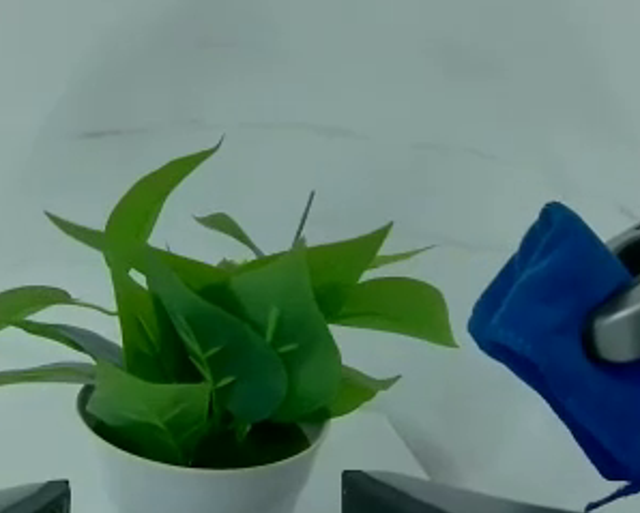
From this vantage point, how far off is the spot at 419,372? 15.8 in.
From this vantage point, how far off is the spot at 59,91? 13.3 in.
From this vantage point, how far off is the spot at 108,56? 13.9 in.
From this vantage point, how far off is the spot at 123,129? 13.8 in.
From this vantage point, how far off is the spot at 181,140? 14.2 in.
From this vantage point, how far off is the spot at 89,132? 13.5 in.
